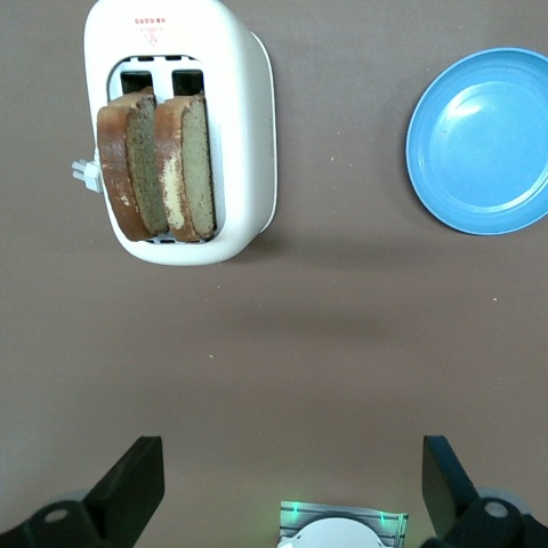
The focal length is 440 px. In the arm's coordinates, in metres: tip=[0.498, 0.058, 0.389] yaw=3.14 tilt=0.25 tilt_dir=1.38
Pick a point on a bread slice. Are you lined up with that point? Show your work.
Bread slice: pixel (127, 119)
Going straight down, the gripper lands at: (328, 223)
Error right in the image: about -0.129 m
Error up in the image: about 0.121 m
Image right, in the arm's axes = (cos(yaw), sin(yaw)) = (cos(3.14), sin(3.14)) = (-1.000, 0.002)
Image up, in the arm's axes = (-sin(yaw), cos(yaw)) = (-0.002, -1.000)
Move = error right * image right + error up * image up = -0.129 * (-1.000, 0.002) + 0.121 * (-0.002, -1.000) = (0.129, -0.121) m
Target = tip + move = (0.498, 0.058) + (0.129, -0.121) = (0.627, -0.063) m
Distance to move = sqrt(0.129^2 + (-0.121)^2) = 0.177 m
Lined up (within 0.02 m)? 0.177 >= 0.02, so no
